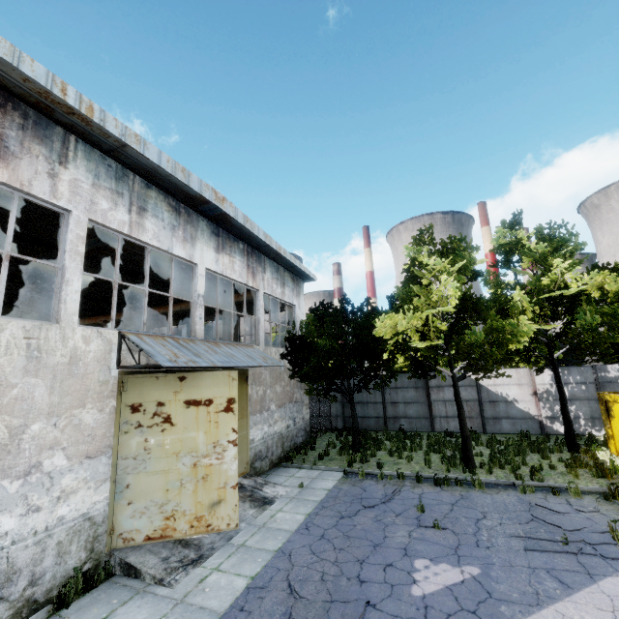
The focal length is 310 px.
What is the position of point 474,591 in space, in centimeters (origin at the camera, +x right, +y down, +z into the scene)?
(307, 525, 576)

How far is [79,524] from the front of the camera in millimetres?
6508

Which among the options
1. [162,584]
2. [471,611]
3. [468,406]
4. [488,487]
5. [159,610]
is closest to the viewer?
[471,611]

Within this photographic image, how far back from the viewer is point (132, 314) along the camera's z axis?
67.4 feet

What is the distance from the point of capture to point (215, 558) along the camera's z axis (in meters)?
7.19

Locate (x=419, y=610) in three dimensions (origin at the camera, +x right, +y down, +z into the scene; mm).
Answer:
(1902, 5221, 5363)

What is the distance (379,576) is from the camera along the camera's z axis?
6.29m

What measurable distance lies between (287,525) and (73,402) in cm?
629

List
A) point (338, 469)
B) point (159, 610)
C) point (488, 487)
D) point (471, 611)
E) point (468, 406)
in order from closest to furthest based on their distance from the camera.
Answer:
point (471, 611)
point (159, 610)
point (488, 487)
point (338, 469)
point (468, 406)

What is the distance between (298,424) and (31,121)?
15337mm

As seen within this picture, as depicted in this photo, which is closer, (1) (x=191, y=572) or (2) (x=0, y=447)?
(2) (x=0, y=447)

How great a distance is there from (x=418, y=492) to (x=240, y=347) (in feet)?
26.2

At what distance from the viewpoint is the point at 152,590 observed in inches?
245

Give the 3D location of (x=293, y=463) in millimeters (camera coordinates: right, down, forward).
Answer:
(-721, 6974, 13992)

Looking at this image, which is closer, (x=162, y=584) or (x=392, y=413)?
(x=162, y=584)

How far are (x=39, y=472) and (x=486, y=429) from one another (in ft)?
67.4

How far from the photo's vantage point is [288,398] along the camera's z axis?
16.0 metres

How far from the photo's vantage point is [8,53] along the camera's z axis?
569 centimetres

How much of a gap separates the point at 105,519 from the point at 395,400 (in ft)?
56.3

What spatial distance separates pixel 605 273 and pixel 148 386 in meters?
23.8

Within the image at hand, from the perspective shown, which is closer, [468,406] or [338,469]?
[338,469]

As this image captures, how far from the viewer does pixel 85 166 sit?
7.52 metres

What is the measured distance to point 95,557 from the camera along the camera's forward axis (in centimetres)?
671
